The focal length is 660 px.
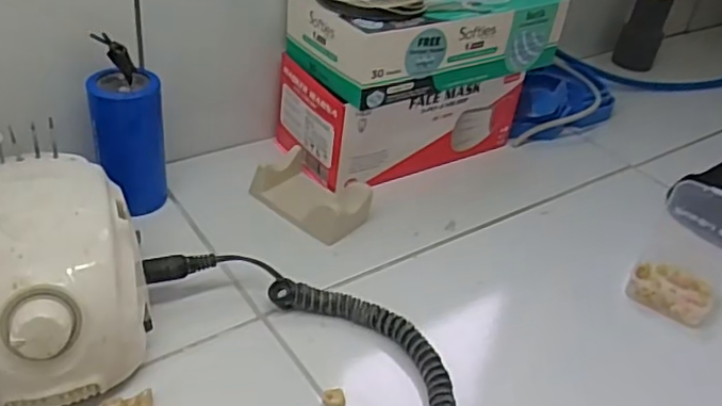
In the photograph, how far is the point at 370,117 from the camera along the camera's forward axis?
1.674ft

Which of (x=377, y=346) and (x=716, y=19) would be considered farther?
(x=716, y=19)

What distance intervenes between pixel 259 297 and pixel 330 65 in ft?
0.587

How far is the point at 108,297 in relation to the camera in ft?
1.164

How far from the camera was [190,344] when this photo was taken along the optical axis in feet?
1.338

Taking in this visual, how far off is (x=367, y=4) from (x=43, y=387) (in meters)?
0.313

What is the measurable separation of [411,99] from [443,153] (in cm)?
8.5

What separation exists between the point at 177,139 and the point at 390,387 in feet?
0.919

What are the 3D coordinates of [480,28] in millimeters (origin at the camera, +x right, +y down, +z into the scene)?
(91, -133, 503)

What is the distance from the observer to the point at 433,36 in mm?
480

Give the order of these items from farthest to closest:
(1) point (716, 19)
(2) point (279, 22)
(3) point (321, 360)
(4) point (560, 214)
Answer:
(1) point (716, 19)
(4) point (560, 214)
(2) point (279, 22)
(3) point (321, 360)

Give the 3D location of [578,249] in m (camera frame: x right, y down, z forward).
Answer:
(0.259, 0.055, 0.799)

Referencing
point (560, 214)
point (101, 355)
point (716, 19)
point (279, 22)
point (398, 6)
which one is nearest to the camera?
point (101, 355)

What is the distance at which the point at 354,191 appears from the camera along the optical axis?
504mm

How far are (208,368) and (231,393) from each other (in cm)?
2.4

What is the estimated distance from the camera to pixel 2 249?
0.343 m

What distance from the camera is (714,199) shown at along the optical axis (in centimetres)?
48.4

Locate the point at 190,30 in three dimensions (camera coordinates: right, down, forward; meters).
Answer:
(-0.133, -0.134, 0.507)

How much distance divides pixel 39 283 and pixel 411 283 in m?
0.709

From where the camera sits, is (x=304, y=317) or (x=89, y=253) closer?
(x=89, y=253)

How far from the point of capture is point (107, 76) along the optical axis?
451 millimetres

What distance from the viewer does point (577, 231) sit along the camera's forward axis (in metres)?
0.786

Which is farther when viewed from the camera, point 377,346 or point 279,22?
point 279,22
